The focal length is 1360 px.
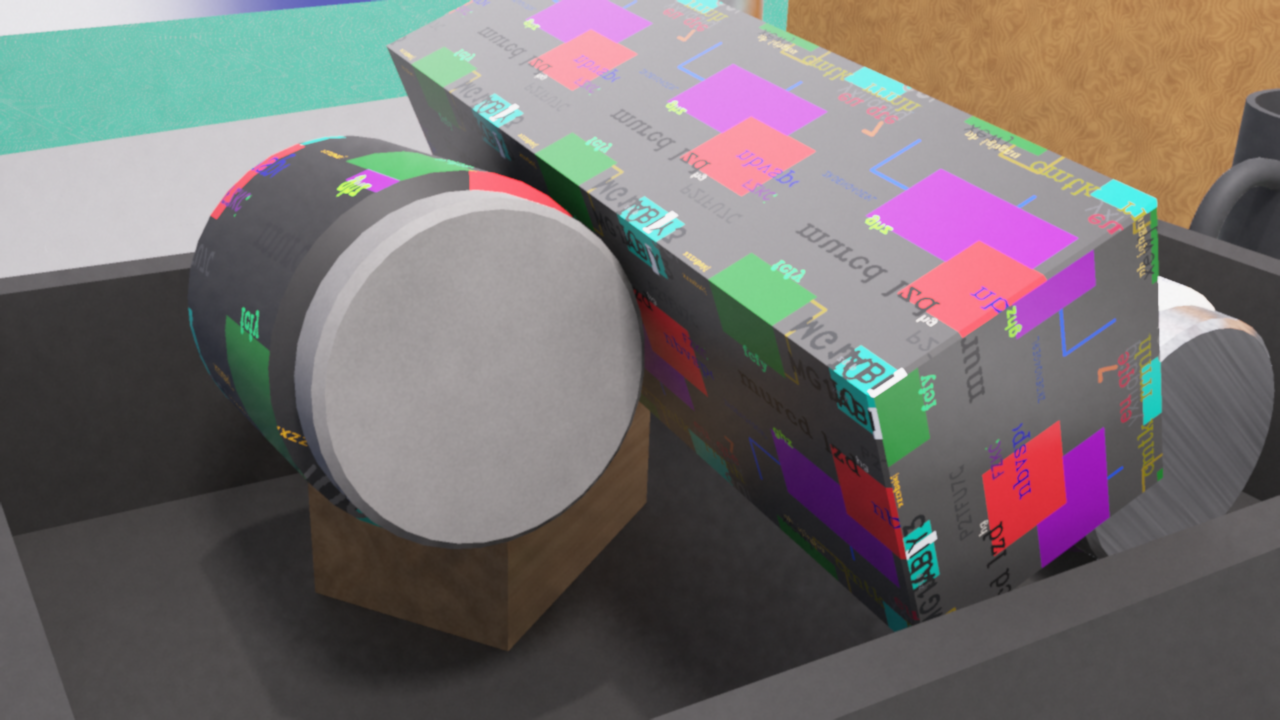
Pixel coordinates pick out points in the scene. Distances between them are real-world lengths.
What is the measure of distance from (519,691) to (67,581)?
0.132 m

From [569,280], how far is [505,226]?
0.062 feet

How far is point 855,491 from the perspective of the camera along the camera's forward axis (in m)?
0.248

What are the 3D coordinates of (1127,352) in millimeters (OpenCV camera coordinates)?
(91, -1, 253)

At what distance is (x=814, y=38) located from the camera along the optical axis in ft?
3.847

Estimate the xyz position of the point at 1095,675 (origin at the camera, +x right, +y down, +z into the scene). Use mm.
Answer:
(82, 57, 244)

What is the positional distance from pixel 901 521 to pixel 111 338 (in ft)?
0.793

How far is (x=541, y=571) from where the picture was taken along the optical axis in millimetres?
353

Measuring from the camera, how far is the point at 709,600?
0.369m

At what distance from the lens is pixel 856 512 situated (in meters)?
0.253

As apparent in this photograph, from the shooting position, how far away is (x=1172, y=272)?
17.54 inches

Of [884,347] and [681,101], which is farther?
[681,101]

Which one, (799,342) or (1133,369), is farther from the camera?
(1133,369)

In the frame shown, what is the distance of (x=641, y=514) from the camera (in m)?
0.410

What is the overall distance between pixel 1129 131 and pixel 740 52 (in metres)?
0.750

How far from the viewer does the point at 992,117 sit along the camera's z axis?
3.487 ft

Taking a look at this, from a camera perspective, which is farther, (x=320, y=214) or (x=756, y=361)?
(x=320, y=214)

